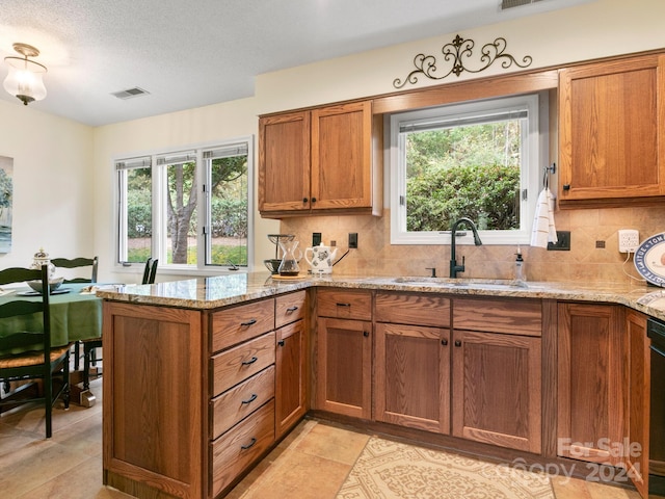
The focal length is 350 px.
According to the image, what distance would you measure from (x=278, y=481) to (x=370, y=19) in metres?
2.76

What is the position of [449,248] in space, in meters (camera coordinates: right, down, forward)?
(0.87, 0.00, 2.63)

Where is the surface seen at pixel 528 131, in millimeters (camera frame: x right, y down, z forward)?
(1358, -818, 2439)

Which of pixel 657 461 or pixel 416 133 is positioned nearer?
pixel 657 461

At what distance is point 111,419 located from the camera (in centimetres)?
164

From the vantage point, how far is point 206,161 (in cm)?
377

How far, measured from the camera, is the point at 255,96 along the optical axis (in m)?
3.29

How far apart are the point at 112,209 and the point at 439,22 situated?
4.05 m

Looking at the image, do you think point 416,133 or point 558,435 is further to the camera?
point 416,133

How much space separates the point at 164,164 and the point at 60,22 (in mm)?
1760

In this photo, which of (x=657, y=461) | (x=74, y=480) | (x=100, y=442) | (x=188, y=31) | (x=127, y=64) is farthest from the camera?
(x=127, y=64)

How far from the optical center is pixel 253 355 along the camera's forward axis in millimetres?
1762

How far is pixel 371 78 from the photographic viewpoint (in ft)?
8.64

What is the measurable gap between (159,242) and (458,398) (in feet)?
11.6

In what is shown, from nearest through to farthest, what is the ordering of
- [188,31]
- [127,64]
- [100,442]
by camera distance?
1. [100,442]
2. [188,31]
3. [127,64]

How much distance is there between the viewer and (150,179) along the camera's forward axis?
13.6ft

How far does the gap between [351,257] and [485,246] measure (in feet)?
3.33

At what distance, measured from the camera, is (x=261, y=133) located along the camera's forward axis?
9.62ft

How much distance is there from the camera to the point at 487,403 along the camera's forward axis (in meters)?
1.92

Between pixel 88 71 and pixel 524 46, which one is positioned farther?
pixel 88 71

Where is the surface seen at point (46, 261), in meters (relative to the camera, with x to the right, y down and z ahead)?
(-2.24, 0.09, 2.76)

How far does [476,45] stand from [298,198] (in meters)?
1.62

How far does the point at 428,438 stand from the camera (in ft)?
6.77
